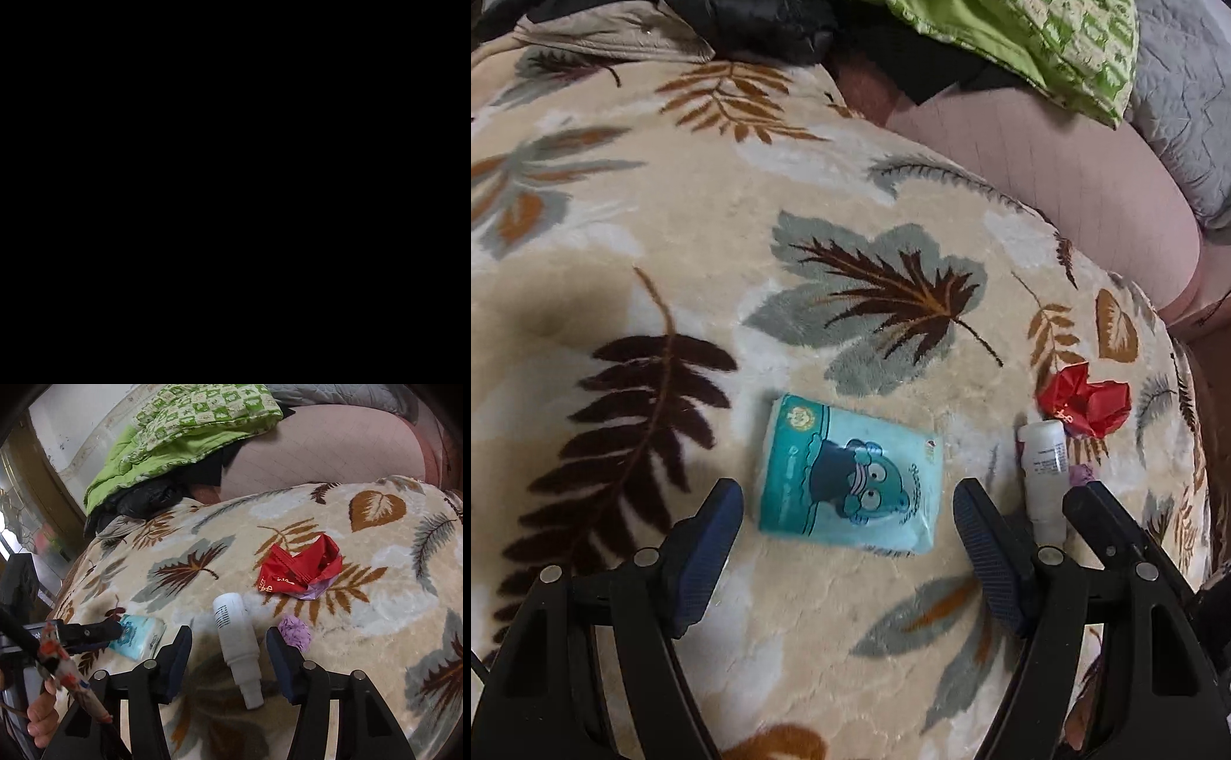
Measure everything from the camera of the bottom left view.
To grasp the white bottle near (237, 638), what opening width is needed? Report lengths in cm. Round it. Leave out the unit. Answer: 3
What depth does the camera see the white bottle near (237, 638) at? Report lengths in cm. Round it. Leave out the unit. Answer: 13
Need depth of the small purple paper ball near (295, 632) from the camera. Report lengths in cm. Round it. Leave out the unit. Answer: 12
